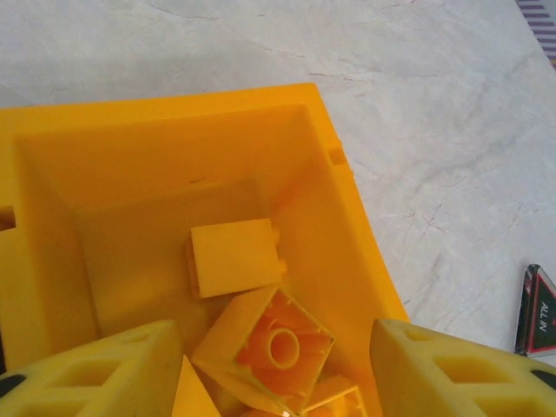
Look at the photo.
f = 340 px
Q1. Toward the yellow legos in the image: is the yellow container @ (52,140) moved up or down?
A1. down

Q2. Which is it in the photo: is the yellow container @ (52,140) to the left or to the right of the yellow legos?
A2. left

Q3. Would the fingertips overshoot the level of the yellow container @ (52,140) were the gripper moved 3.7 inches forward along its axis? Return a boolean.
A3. true

